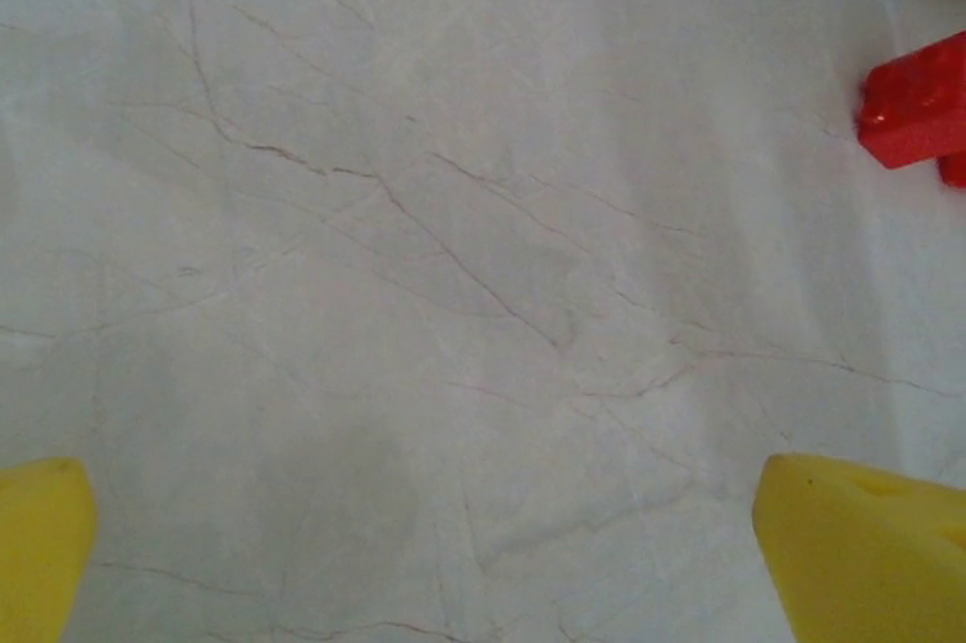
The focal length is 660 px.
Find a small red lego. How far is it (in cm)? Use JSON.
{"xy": [911, 122], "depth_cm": 21.8}
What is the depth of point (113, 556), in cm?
11.1
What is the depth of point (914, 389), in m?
0.220
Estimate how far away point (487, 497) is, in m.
0.143
